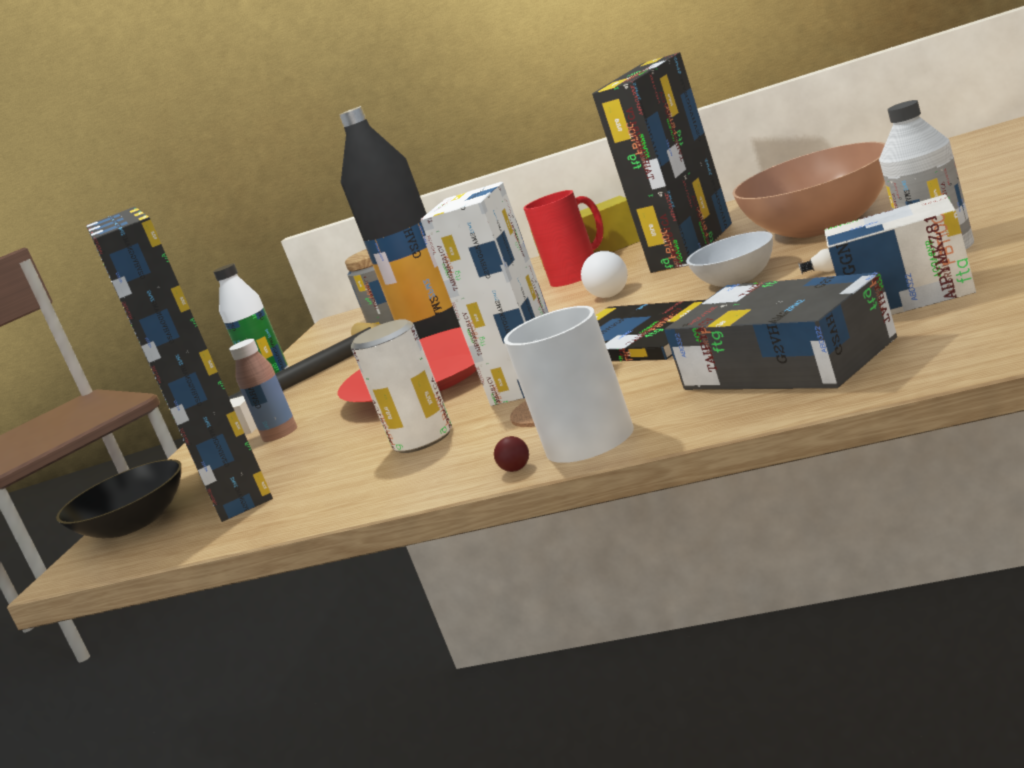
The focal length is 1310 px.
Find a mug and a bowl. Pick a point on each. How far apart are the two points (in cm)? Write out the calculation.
Mug: at (569, 384), depth ~ 111.2 cm
Bowl: at (736, 266), depth ~ 143.3 cm
Difference across the image ~ 23.6 cm
Depth difference = 143.3 - 111.2 = 32.1 cm
Distance = sqrt(difference across the image**2 + depth difference**2) = sqrt(23.6**2 + 32.1**2) = 39.8 cm
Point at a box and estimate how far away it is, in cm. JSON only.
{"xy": [663, 161], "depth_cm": 158.8}
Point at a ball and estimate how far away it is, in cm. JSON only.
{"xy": [511, 453], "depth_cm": 114.6}
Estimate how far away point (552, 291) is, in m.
1.733
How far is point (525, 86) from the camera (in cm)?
398.9
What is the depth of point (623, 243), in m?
1.823
